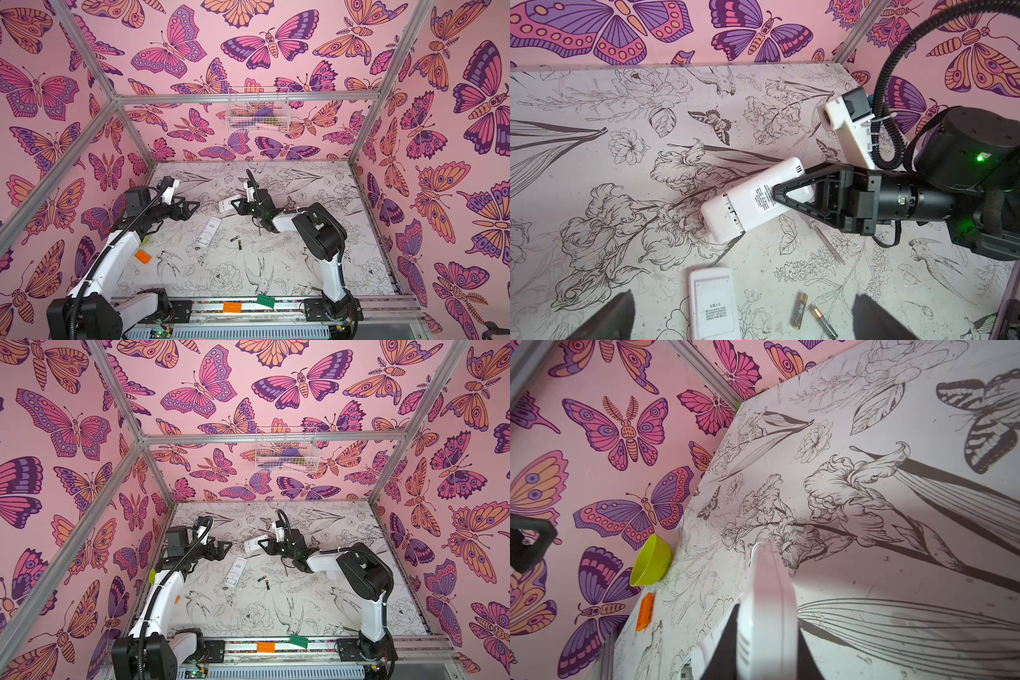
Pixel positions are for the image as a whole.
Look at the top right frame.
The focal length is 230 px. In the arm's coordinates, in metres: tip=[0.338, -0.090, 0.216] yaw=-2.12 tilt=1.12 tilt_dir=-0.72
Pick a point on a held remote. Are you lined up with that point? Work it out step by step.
Held remote: pixel (746, 207)
Where the gripper would land if it went straight down: (679, 338)
Offset right in the image ≈ 0.052 m
Offset up in the image ≈ 0.121 m
Image right, in the arm's axes = (cos(yaw), sin(yaw)) = (cos(-2.12), sin(-2.12)) = (-0.522, -0.853)
Image up, in the arm's axes = (-sin(yaw), cos(yaw)) = (0.853, -0.522)
Move = offset right × image right + offset up × image up = 0.052 × (-0.522, -0.853) + 0.121 × (0.853, -0.522) = (0.076, -0.108) m
Goal = tip + move = (0.338, -0.090) + (0.076, -0.108) = (0.414, -0.198) m
Length of the move = √(0.076² + (-0.108)²) = 0.132 m
Lined up (within 0.02 m)? 0.132 ≥ 0.02, so no
